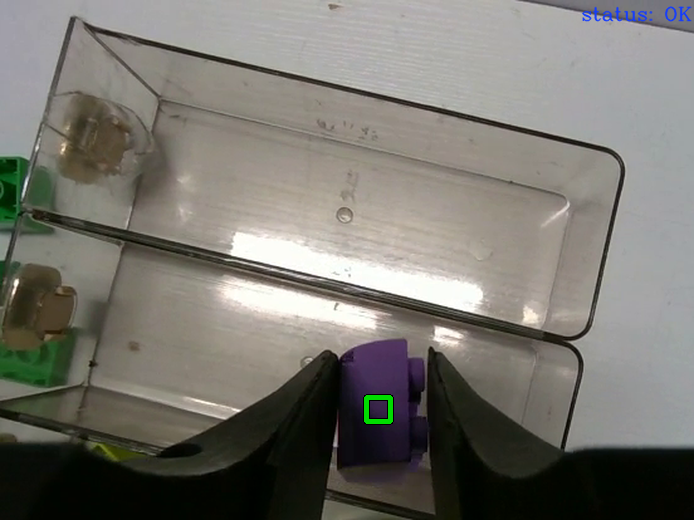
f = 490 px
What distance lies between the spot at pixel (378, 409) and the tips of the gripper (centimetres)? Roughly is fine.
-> 2 cm
